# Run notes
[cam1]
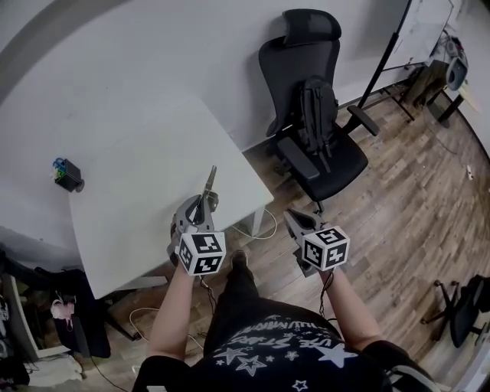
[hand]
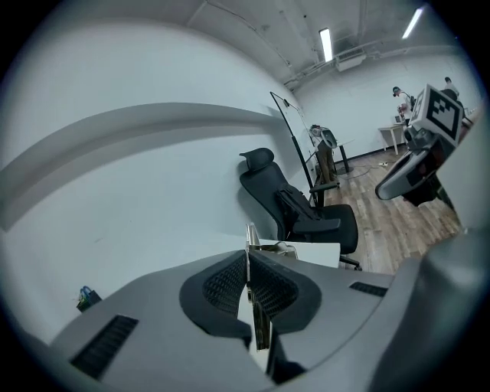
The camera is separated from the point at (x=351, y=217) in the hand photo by 0.70 m.
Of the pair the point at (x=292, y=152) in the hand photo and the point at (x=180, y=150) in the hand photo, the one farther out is the point at (x=292, y=152) in the hand photo.
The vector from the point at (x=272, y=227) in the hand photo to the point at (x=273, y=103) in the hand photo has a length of 1.76 m.
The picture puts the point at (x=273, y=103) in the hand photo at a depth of 1.47 m.
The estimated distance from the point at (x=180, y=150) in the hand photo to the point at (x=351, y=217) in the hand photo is 1.28 m.
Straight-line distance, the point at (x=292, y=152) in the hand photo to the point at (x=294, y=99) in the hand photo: 2.82 m.
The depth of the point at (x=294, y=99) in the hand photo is 3.11 m.
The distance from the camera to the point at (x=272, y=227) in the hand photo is 1.15 m.
